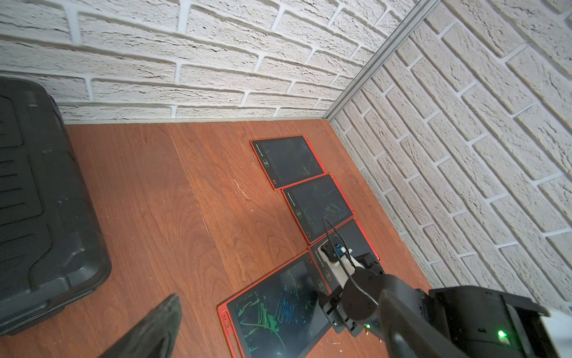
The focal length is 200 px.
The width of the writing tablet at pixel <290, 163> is 13.9 cm.
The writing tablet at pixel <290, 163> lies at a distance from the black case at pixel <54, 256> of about 45.3 cm.
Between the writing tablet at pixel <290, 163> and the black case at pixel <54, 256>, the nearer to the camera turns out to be the black case.
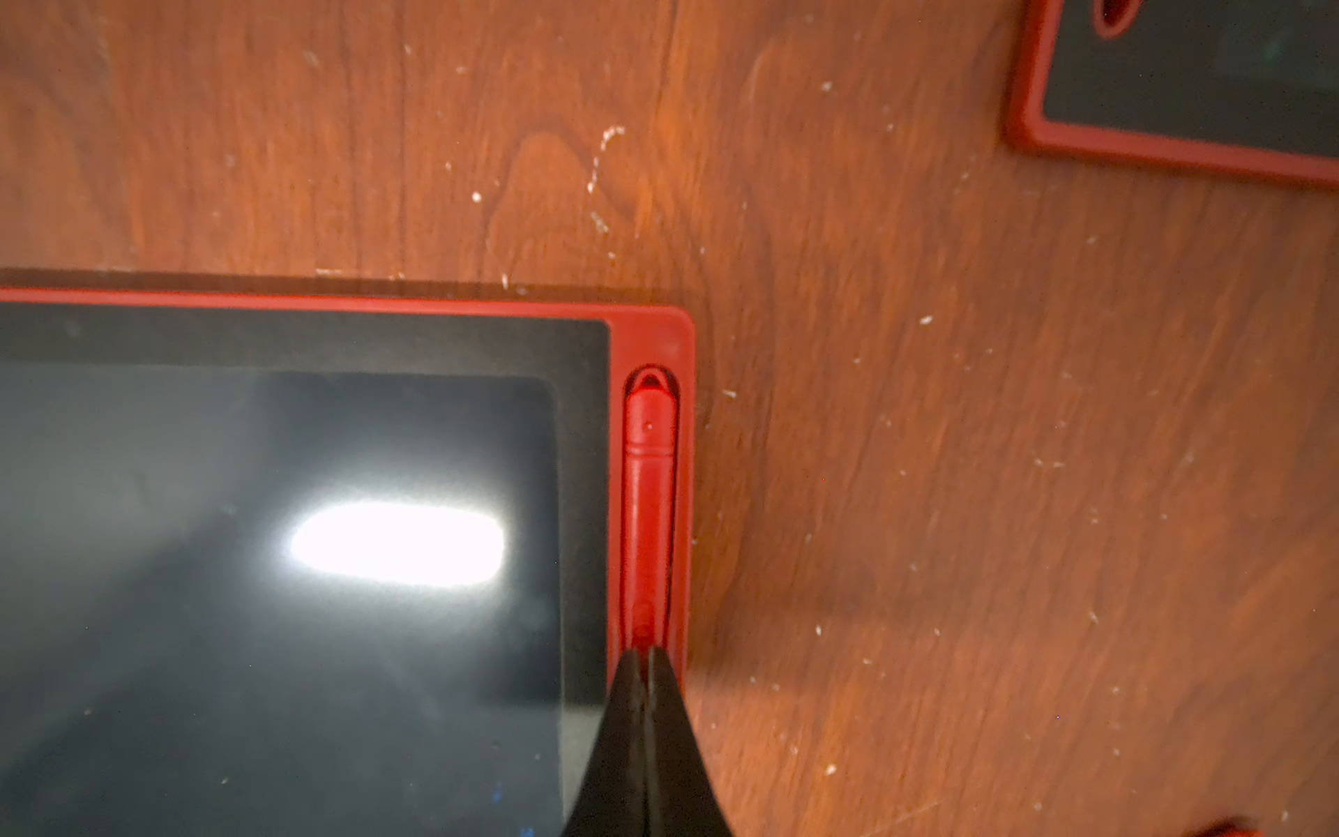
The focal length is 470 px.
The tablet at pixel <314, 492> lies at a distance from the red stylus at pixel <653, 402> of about 6.5 cm.
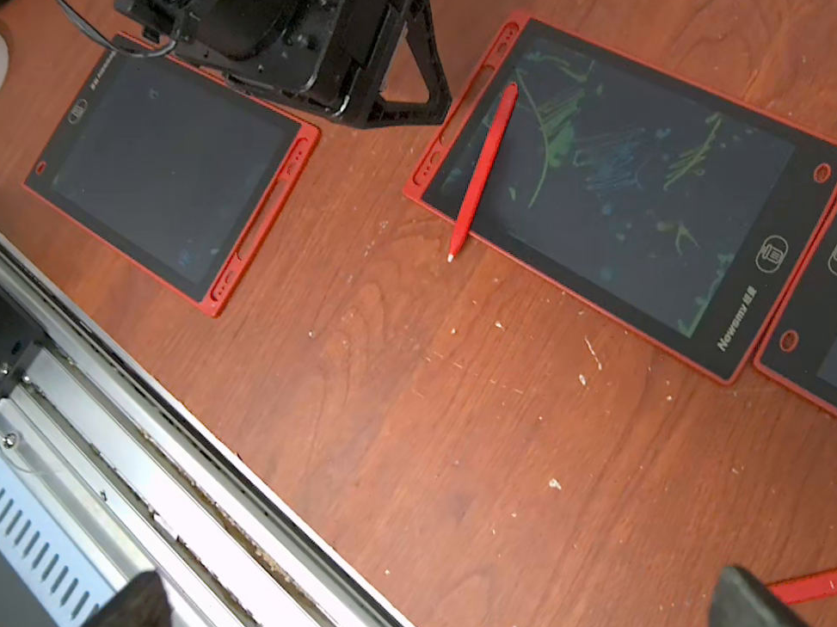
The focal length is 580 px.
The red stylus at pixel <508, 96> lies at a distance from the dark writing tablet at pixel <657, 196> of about 11.0 cm.
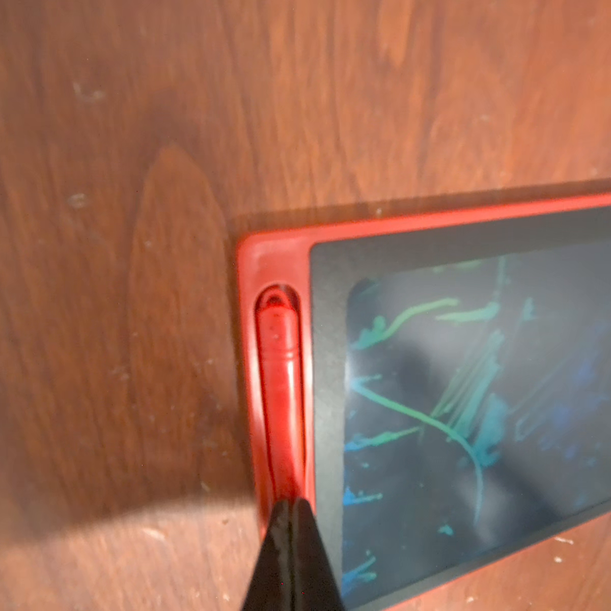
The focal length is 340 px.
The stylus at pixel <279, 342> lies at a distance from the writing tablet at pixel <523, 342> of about 7.6 cm.
